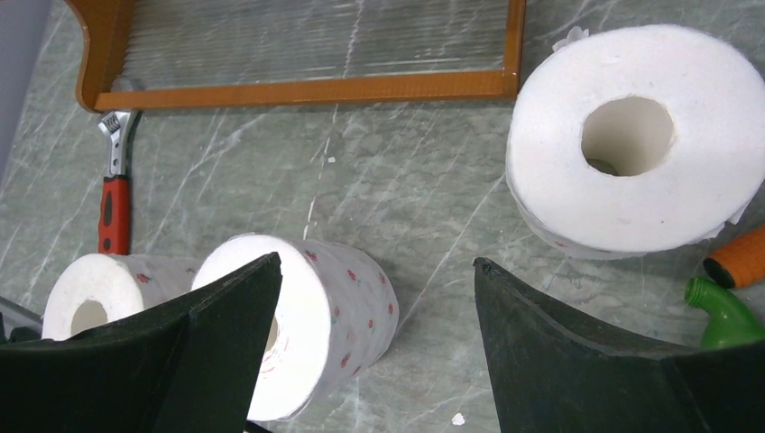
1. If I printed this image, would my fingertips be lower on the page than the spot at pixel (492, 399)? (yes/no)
no
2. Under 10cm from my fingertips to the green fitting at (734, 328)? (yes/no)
no
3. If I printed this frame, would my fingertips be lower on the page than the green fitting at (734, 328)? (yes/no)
no
